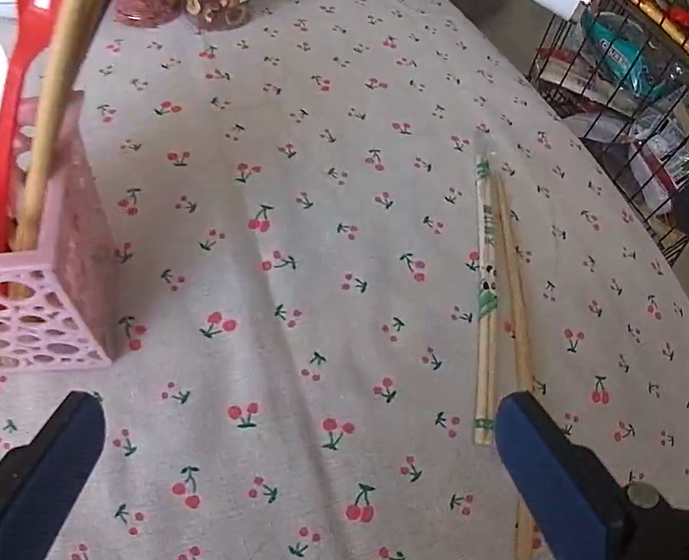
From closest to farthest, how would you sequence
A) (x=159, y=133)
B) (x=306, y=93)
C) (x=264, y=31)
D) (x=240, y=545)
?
1. (x=240, y=545)
2. (x=159, y=133)
3. (x=306, y=93)
4. (x=264, y=31)

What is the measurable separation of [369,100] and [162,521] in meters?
0.287

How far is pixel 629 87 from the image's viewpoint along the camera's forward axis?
0.398 meters

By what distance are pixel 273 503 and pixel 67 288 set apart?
0.120m

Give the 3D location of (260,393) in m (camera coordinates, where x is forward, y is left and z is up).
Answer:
(0.205, 0.037, -0.051)

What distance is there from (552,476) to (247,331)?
16.2 cm

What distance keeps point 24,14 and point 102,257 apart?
0.113m

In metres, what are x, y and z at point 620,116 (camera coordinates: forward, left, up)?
(0.434, -0.310, 0.175)

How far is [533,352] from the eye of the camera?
0.804ft

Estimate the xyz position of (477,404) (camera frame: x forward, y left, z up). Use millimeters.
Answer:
(223, -67, -62)

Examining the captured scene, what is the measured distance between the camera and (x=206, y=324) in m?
0.215

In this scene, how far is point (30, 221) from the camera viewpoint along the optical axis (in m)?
0.128

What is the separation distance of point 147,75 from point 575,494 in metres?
0.330

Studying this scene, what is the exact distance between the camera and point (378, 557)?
179mm

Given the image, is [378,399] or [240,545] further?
[378,399]

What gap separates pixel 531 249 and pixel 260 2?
299mm

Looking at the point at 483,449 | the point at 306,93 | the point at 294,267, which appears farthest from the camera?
the point at 306,93

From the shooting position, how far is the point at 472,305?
0.252 m

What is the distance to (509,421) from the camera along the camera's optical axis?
103 mm

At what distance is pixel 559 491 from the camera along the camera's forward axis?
0.256 feet

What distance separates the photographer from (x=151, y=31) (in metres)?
0.310

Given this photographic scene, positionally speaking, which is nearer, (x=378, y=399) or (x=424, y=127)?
(x=378, y=399)

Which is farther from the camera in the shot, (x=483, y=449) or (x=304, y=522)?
(x=483, y=449)
